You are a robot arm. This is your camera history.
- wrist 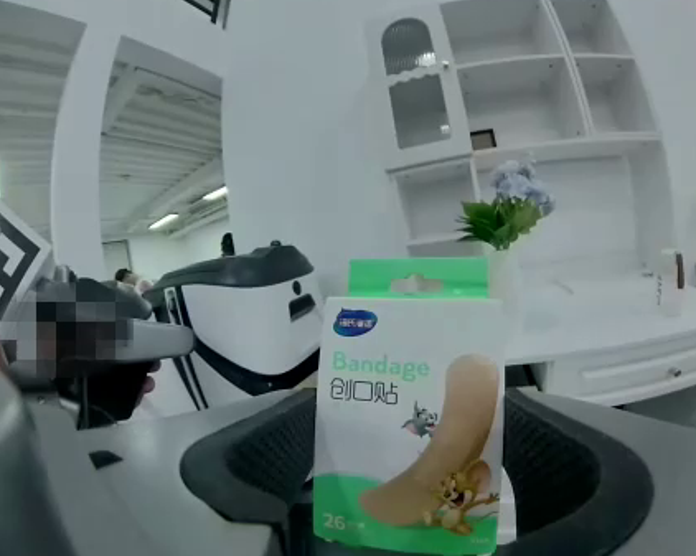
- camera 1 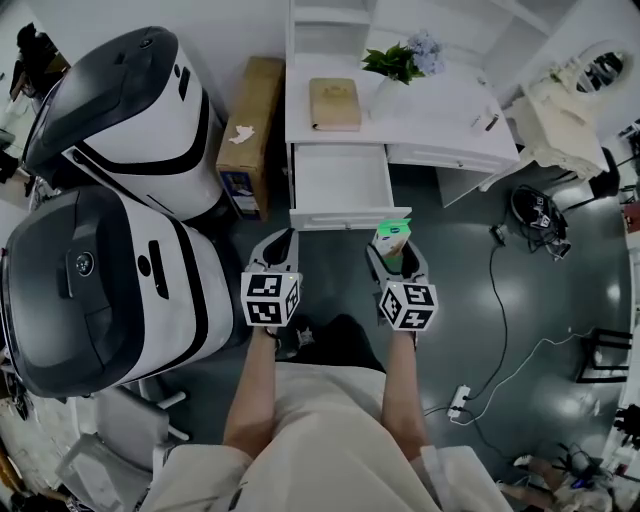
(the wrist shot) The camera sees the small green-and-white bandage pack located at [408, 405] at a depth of 8 cm.
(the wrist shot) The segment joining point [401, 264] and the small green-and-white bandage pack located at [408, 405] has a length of 5 cm.
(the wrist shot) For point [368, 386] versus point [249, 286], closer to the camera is point [368, 386].
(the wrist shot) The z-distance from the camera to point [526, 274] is 86 cm.
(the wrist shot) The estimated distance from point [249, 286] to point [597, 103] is 151 cm.
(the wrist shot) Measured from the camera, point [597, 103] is 55 cm away.
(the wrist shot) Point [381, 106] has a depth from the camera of 76 cm.
